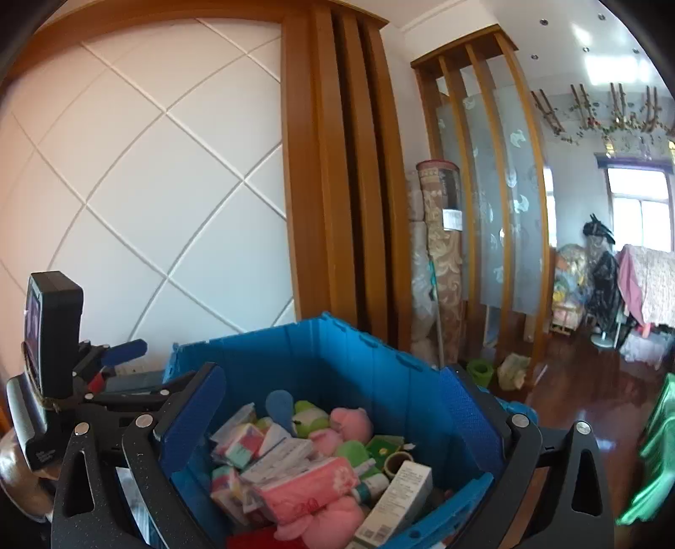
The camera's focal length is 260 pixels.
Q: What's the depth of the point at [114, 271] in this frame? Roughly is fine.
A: I'd say 63 cm.
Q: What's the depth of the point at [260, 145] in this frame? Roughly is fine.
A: I'd say 82 cm.
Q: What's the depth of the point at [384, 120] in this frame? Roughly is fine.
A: I'd say 88 cm.
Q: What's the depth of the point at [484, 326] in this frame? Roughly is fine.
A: I'd say 132 cm.
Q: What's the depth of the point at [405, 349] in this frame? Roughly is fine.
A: I'd say 109 cm.
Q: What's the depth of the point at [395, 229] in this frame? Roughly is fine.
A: I'd say 97 cm.
